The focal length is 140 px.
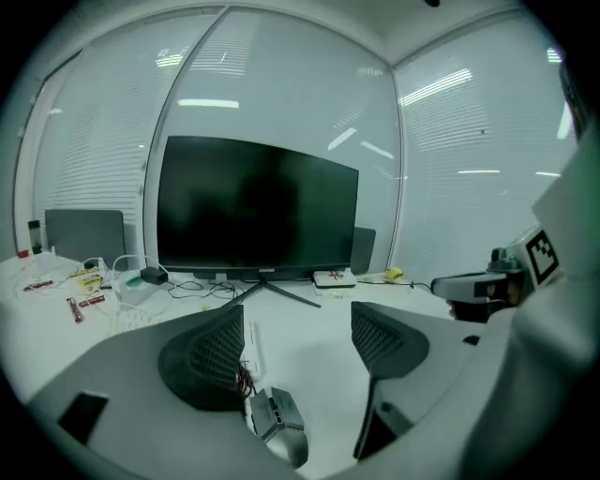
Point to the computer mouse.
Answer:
(278, 425)

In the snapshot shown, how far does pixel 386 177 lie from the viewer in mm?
710

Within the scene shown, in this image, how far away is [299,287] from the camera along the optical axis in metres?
0.535

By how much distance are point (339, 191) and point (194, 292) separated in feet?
1.926

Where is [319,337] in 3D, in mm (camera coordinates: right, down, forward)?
(48, 244, 305)

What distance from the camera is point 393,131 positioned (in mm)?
679

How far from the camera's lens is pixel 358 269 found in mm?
685

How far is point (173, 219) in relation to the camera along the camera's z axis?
11.41 inches

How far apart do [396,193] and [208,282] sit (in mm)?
1064

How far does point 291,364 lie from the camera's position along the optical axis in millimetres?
225

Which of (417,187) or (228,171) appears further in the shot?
(417,187)

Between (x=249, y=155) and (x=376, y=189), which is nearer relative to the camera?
(x=249, y=155)

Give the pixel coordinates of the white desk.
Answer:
(314, 376)

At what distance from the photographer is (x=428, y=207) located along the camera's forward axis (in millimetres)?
608

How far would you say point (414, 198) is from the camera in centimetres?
68.7

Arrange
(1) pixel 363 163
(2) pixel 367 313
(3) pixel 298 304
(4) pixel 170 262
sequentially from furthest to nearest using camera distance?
(1) pixel 363 163
(3) pixel 298 304
(4) pixel 170 262
(2) pixel 367 313

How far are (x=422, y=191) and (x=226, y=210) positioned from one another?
95.8 cm

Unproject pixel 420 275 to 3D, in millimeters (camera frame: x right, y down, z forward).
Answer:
(675, 209, 636)

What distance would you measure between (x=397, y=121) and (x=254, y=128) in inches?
37.33
